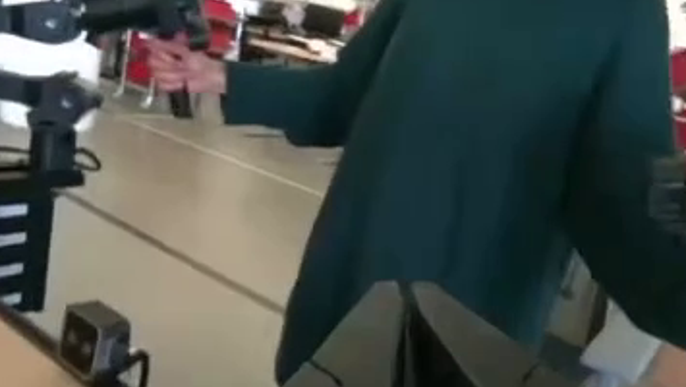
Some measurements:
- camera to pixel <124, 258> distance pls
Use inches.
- About 93.6 inches
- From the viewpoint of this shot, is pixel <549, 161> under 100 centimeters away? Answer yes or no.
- Yes
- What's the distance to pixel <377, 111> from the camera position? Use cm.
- About 66.7 centimeters
